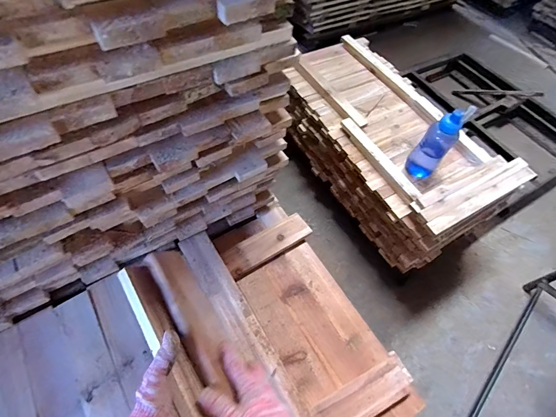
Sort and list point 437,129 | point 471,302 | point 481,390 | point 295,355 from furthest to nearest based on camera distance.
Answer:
point 471,302
point 481,390
point 437,129
point 295,355

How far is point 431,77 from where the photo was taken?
2248mm

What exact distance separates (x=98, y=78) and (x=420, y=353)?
1.403m

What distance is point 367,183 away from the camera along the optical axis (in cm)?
112.7

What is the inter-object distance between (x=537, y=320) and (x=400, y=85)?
1155 millimetres

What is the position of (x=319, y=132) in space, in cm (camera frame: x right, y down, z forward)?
(16.9, -31.1, 130.1)

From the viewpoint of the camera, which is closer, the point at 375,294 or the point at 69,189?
the point at 69,189

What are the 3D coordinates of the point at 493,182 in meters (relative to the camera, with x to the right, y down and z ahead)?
(0.724, -0.089, 1.067)

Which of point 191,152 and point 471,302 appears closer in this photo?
point 191,152

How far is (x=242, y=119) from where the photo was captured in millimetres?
505

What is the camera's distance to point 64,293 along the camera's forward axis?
61.0 cm

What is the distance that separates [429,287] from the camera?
1323 mm

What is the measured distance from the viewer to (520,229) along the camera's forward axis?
1.567 metres

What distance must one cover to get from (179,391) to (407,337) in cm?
106.1

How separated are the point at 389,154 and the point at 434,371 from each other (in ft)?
2.805

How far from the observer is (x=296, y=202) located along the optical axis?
1582 millimetres

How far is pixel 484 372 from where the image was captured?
1.220 meters

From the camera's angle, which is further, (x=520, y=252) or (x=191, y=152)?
(x=520, y=252)

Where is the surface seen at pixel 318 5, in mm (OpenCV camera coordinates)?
(262, -1314, 2064)

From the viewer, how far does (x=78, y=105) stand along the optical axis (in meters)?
0.344

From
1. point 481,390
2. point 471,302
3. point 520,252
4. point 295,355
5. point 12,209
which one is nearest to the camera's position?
point 12,209

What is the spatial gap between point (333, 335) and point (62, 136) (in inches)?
22.08

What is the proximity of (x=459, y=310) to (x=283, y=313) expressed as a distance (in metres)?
1.090
